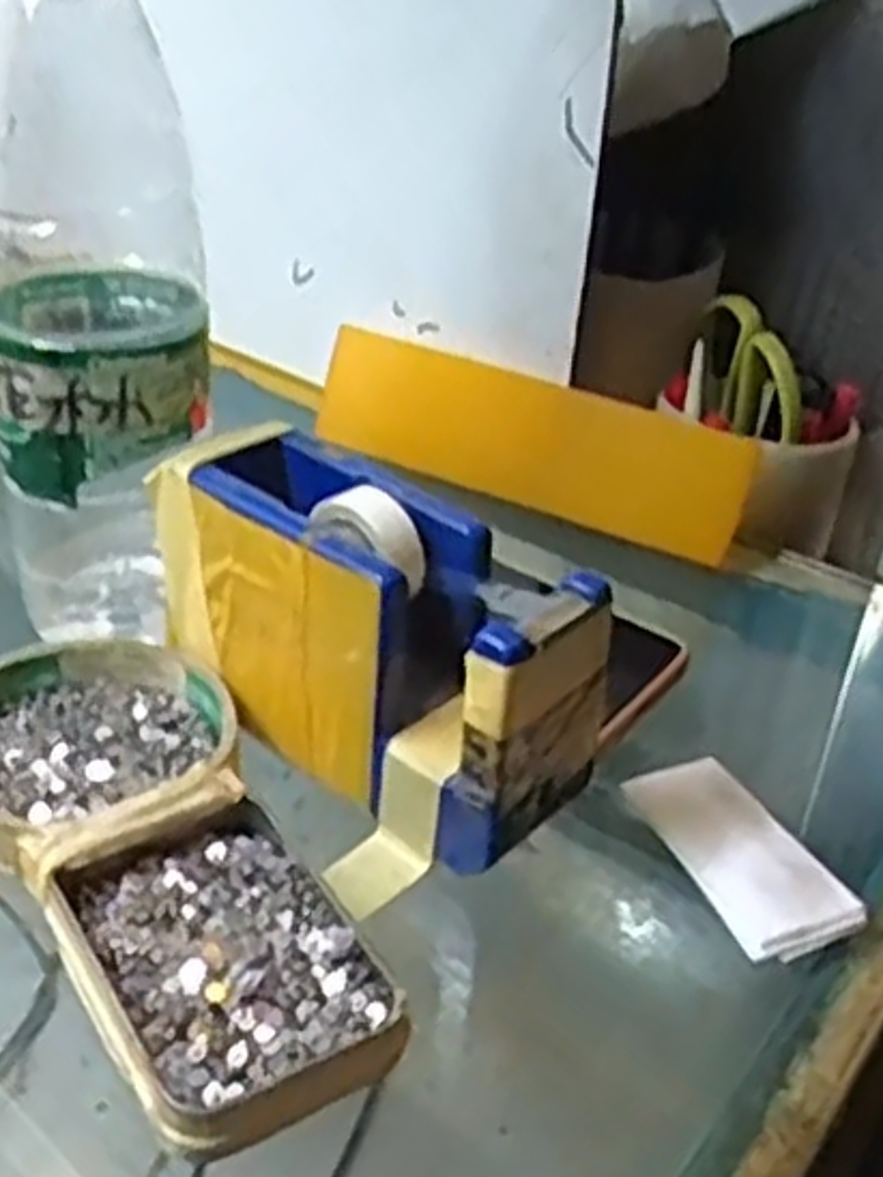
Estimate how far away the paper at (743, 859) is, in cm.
36.3
